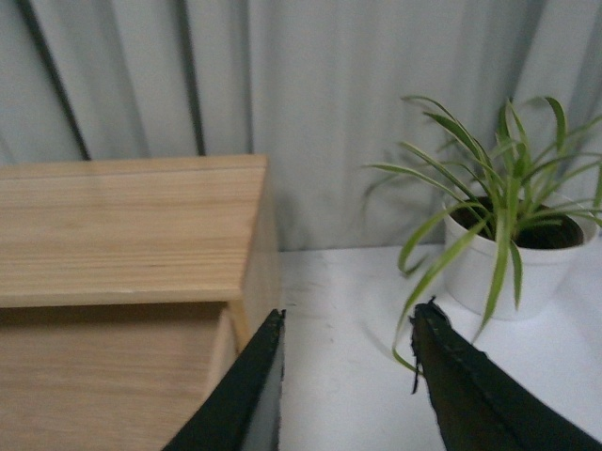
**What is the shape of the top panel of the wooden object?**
Flat and rectangular

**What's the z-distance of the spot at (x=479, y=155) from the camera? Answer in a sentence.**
The range from the camera to the spot at (x=479, y=155) is 0.522 m.

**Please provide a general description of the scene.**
A light wooden piece of furniture stands on the left of a white surface, and a potted plant with long, narrow green leaves stands on the right. A pale grey, curtain-like backdrop hangs behind them. Two dark gripper fingers extend into view from the bottom edge.

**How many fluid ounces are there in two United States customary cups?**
There are 16 United States fluid ounces in two United States customary cups.

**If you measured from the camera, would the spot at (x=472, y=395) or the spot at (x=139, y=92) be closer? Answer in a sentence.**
Of the spot at (x=139, y=92) and the spot at (x=472, y=395), the one nearer the lens is the spot at (x=472, y=395).

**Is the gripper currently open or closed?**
The gripper is open.

